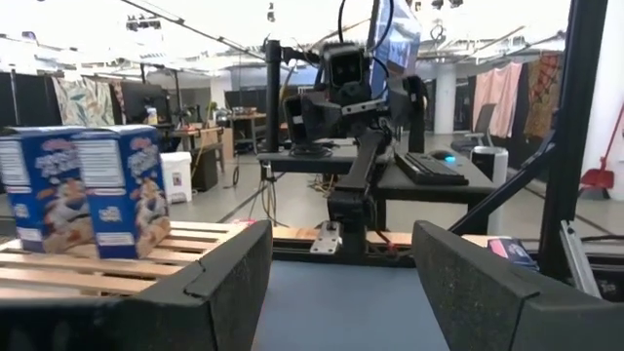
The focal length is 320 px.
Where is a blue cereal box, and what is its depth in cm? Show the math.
Location: (118, 147)
Opposite edges: (114, 125), (133, 258)
Apparent size = sqrt((133 - 114)^2 + (258 - 125)^2) = 134 px
True size ≈ 12.7 cm
Distance = focal length * true size / apparent size = 320 * 12.7 / 134 = 30.3 cm
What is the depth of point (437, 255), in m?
0.088
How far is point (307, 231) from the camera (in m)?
0.801
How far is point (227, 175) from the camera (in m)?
5.131
